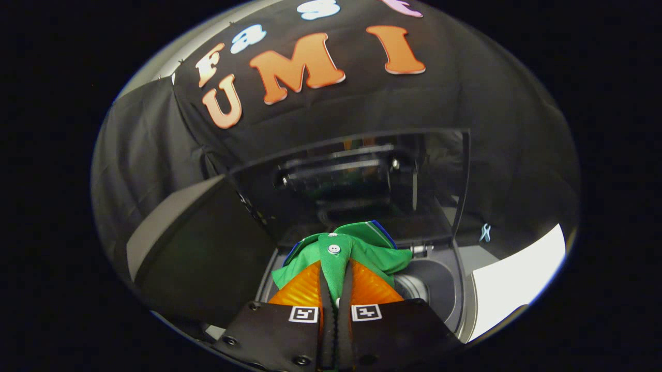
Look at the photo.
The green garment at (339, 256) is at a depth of 132 mm.
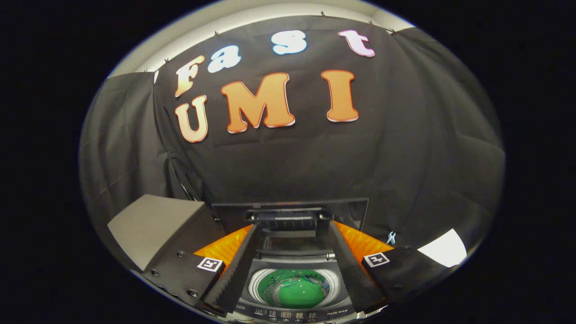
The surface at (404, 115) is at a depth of 611 mm.
